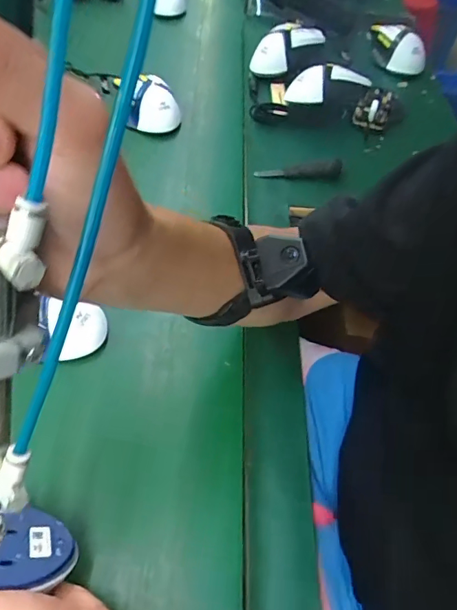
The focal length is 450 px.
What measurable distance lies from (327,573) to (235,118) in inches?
38.49

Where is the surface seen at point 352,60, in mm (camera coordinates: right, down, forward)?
(204, -401, 742)

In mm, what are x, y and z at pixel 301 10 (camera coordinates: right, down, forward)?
(122, -490, 754)

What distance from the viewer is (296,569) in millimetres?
337

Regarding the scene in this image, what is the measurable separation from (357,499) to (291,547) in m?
0.145

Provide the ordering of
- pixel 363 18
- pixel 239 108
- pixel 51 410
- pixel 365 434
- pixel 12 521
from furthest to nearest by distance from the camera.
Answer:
pixel 239 108, pixel 363 18, pixel 365 434, pixel 51 410, pixel 12 521

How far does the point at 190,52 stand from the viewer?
2.710 ft

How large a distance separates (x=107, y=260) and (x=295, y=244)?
0.119 m

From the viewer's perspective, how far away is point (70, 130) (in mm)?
131

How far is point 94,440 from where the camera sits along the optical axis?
0.413 metres

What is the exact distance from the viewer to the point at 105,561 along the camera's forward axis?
342 millimetres

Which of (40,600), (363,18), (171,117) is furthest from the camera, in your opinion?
(363,18)

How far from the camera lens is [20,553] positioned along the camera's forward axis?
28.1 centimetres

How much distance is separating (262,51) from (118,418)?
562mm

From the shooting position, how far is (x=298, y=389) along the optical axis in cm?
37.9

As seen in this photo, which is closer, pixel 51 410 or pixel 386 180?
pixel 386 180

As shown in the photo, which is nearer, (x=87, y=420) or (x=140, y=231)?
(x=140, y=231)

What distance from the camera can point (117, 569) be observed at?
1.104 ft

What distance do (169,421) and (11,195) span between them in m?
0.340

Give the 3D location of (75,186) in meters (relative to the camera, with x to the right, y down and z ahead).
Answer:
(-0.048, -0.037, 0.143)

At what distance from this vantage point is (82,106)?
0.134m

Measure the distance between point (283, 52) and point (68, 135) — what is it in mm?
650

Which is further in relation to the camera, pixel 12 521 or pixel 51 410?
pixel 51 410
